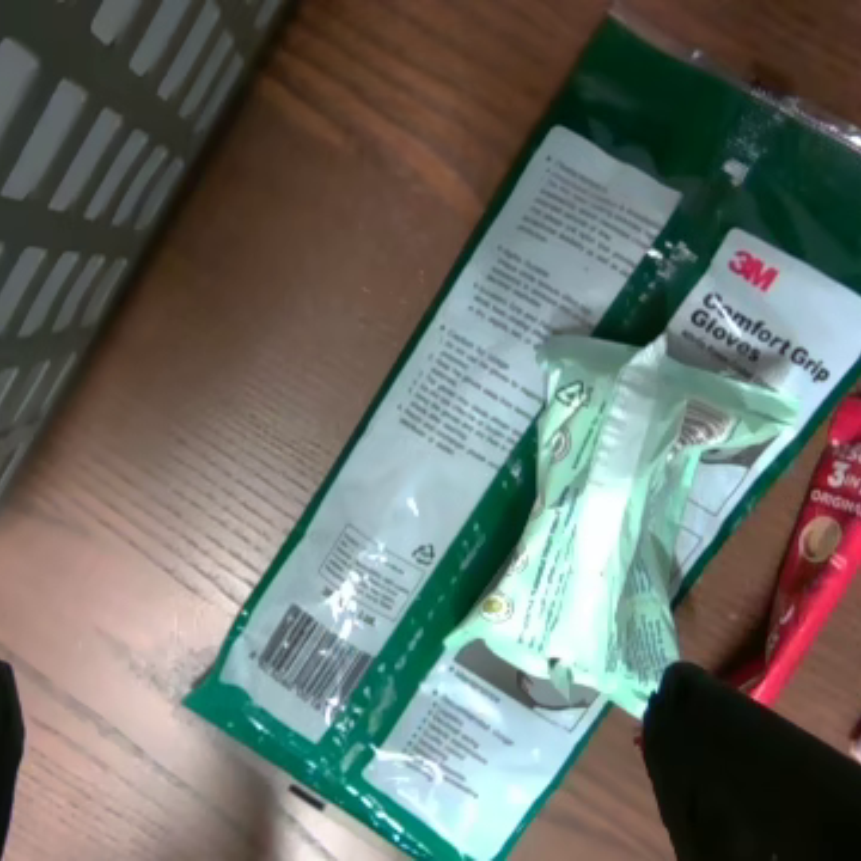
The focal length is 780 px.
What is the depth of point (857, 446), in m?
0.264
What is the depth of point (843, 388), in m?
0.265
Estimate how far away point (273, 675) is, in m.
0.301
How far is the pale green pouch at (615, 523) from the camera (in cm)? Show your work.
True span ≈ 11.5 cm
Endpoints: (555, 687), (675, 362)
Apparent span = √((675 − 555)² + (687 − 362)²) = 346 px
Distance from the camera = focal length × true span ÷ apparent span = 780 × 11.5 ÷ 346 = 25.9 cm
